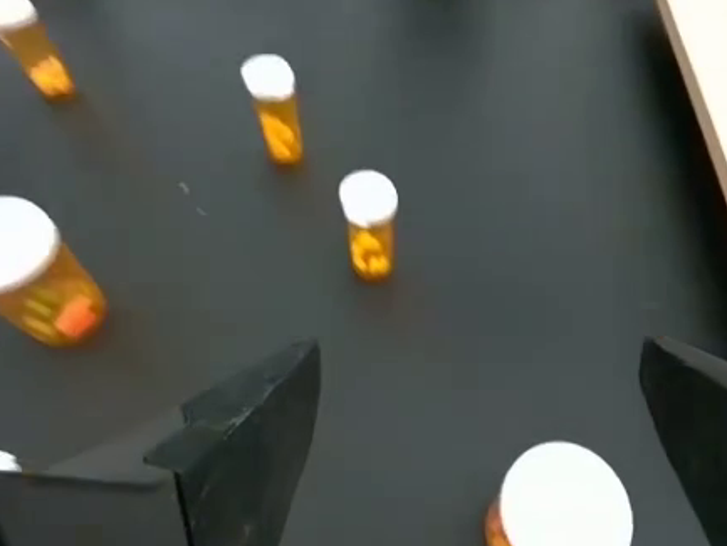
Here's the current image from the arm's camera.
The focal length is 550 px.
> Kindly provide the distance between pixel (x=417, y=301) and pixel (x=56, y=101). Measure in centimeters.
approx. 28.5 cm
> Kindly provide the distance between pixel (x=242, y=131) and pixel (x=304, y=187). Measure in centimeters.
approx. 6.5 cm
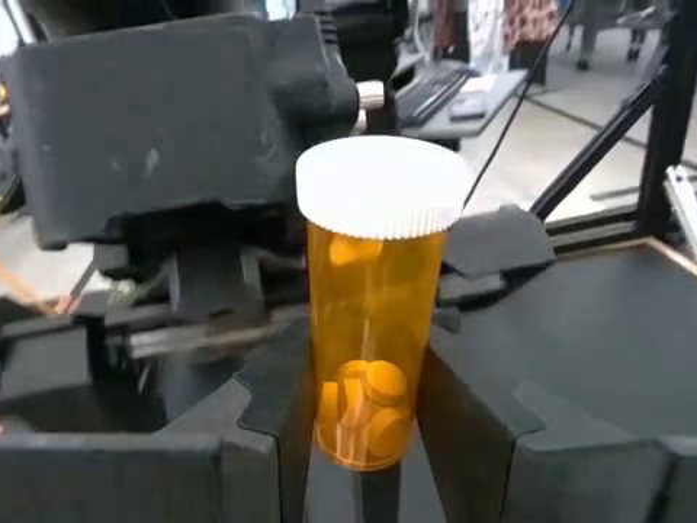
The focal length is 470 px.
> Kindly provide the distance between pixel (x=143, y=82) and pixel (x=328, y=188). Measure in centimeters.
approx. 3.8 cm
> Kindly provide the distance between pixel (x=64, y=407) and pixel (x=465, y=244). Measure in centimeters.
approx. 10.9 cm
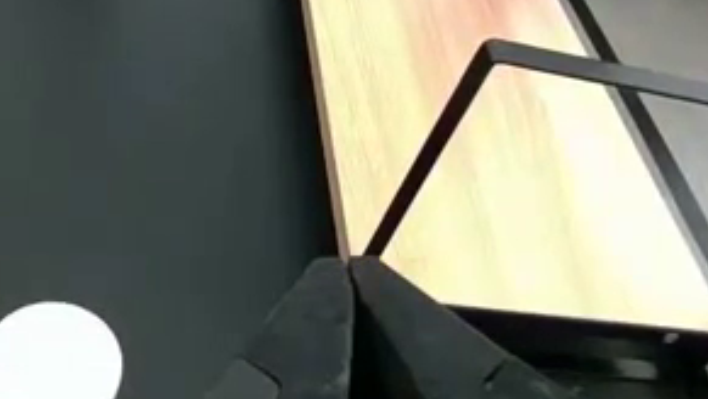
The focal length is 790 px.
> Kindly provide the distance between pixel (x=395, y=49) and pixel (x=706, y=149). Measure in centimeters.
approx. 201.3 cm
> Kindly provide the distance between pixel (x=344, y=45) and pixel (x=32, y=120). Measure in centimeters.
approx. 17.9 cm
